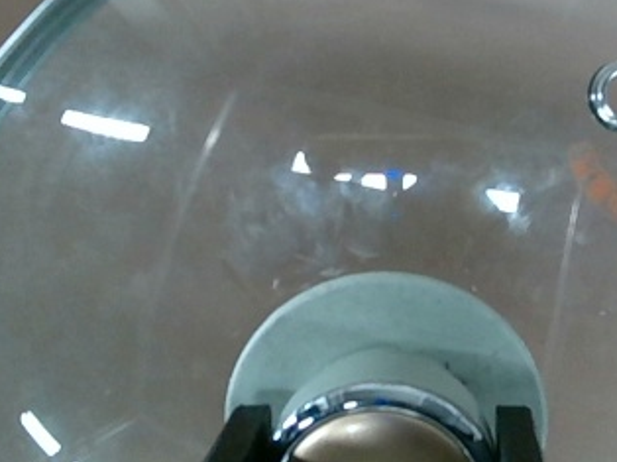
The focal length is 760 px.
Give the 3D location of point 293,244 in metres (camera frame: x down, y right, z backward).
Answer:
(0.004, -0.004, -0.229)

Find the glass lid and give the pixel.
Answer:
(384, 209)

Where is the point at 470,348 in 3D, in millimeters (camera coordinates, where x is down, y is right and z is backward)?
(26, 35, -166)

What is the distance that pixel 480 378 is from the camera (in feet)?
0.545

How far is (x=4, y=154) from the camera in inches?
8.14

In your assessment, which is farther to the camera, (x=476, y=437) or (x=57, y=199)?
(x=57, y=199)

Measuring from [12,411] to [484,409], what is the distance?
13.4 centimetres

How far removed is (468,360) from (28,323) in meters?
0.126

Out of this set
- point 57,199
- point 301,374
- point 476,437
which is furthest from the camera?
point 57,199

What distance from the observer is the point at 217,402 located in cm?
23.5

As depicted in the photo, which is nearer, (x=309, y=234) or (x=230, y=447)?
(x=230, y=447)

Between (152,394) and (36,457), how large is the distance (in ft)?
0.112

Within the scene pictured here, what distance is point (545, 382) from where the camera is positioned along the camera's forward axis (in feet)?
0.926

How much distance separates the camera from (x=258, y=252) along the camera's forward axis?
23.1 centimetres

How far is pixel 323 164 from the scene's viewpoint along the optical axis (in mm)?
222

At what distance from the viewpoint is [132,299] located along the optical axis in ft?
0.763

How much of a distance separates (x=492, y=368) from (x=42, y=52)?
133 mm

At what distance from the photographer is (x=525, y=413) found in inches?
5.92
